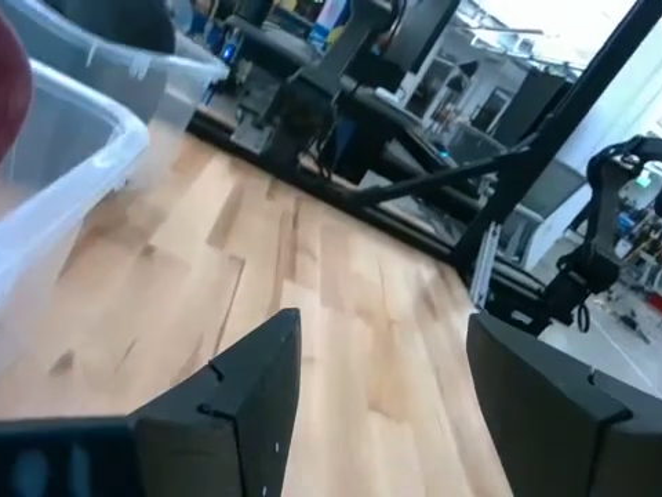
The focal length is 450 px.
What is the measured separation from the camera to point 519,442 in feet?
0.268

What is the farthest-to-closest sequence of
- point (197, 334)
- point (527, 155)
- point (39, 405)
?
1. point (527, 155)
2. point (197, 334)
3. point (39, 405)

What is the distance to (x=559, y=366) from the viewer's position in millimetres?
76

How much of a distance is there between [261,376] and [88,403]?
27.8 cm

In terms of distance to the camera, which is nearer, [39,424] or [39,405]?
[39,424]

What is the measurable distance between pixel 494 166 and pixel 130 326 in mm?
592

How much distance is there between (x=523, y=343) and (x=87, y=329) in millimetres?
342

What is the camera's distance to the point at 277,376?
0.076 meters

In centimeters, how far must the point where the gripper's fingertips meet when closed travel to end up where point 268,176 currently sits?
69.1

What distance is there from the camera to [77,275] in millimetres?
383

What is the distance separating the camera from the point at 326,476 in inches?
12.72

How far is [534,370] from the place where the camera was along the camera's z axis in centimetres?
7.6

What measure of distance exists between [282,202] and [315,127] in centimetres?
12.8

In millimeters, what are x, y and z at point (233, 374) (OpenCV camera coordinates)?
(-15, 20, 71)

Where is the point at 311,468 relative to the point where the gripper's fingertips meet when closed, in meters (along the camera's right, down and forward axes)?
(-0.029, 0.140, 0.214)

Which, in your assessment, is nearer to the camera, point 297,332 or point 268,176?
point 297,332

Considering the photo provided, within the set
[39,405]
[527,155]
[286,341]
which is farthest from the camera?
[527,155]

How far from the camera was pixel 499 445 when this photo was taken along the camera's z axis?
0.089m

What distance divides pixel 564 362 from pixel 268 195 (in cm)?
66.6

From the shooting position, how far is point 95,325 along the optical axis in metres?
0.349

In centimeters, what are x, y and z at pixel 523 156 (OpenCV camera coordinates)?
(30.0, -14.3, 68.3)

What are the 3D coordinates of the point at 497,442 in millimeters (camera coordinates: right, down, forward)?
(35, 40, 91)

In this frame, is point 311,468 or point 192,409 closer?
point 192,409

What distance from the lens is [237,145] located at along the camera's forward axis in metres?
0.742

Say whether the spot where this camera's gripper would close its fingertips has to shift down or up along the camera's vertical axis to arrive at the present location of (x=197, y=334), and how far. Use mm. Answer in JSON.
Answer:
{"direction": "down", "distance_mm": 55}

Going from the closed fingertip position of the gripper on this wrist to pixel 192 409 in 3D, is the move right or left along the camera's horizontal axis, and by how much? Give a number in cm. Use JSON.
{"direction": "left", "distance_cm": 3.3}

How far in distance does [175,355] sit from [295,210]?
0.399 meters
